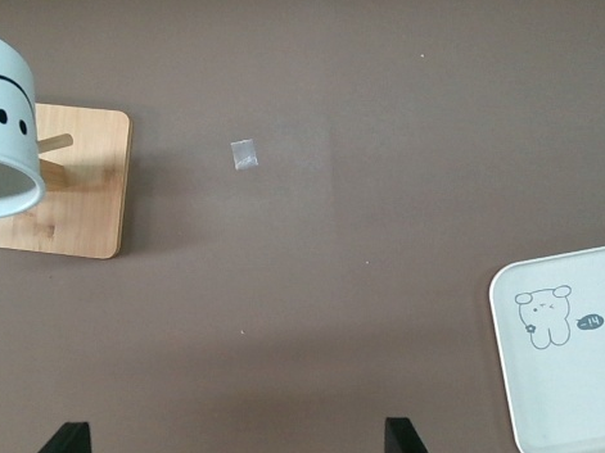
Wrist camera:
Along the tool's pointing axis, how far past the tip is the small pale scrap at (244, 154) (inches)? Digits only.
15.2
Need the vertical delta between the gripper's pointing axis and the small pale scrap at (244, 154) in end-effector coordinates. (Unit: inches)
up 4.9
